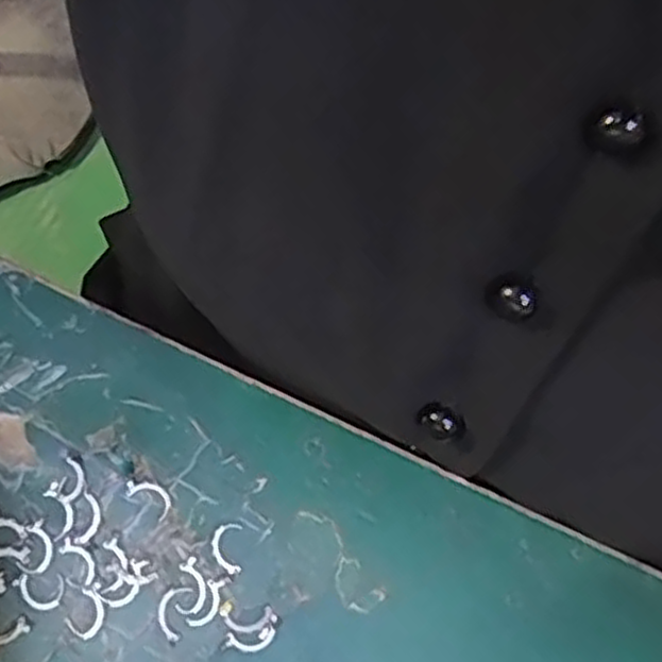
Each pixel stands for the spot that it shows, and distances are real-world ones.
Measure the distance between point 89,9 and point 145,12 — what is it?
0.019 metres

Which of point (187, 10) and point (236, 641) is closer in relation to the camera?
point (187, 10)

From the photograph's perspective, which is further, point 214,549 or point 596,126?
point 214,549

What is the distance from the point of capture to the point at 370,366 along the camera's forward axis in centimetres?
20.5

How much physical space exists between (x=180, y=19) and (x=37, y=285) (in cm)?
9.9

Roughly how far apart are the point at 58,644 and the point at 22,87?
97.3 cm

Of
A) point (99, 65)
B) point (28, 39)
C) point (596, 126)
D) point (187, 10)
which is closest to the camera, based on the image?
point (596, 126)

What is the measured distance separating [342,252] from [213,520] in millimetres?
88

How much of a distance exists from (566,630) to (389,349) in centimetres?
9.7

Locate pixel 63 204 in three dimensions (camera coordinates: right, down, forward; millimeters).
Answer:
(-361, -170, 1023)

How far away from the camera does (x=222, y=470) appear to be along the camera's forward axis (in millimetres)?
229

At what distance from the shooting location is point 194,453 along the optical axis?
0.229m

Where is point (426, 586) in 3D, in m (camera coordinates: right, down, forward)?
(0.027, 0.072, 0.225)

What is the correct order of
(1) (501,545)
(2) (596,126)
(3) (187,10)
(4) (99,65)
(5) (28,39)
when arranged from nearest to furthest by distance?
(2) (596,126), (3) (187,10), (4) (99,65), (1) (501,545), (5) (28,39)

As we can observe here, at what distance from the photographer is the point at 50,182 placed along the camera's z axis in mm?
1028

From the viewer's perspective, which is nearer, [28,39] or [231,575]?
[231,575]

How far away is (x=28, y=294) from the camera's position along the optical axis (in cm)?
23.9

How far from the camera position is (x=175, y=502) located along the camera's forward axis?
22.4 centimetres

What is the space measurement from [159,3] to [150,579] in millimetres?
153

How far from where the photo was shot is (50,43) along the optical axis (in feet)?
3.467

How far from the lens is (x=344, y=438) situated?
235mm

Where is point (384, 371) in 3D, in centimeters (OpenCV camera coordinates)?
(1.4, 1.0, 20.3)

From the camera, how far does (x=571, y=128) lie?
15.6 centimetres
